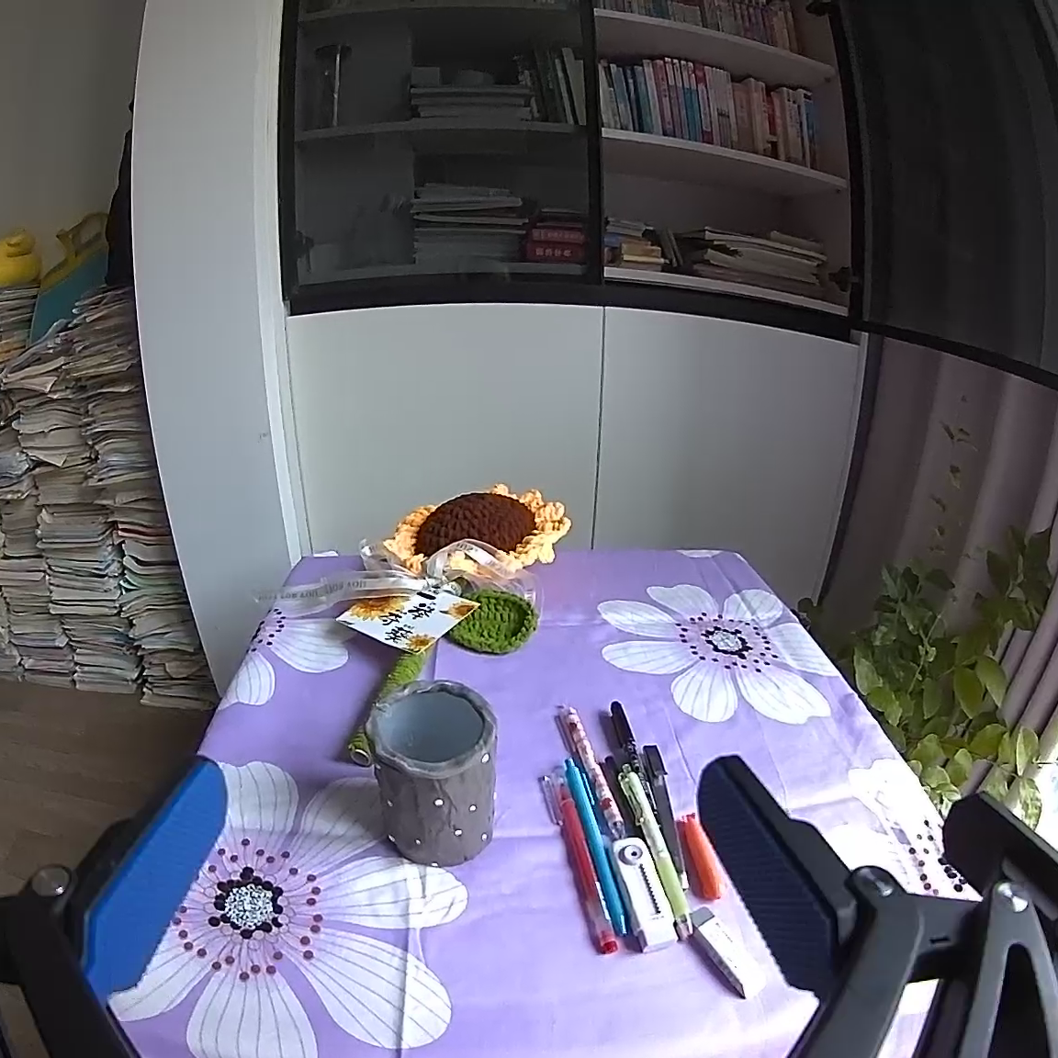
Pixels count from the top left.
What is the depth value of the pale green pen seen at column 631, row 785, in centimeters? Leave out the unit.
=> 35.9
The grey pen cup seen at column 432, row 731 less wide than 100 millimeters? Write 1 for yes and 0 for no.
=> 1
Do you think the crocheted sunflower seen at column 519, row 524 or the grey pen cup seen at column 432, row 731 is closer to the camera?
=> grey pen cup
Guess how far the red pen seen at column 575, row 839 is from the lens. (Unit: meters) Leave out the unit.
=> 0.332
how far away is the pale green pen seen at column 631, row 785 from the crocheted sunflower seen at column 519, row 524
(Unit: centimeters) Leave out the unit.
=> 34.1
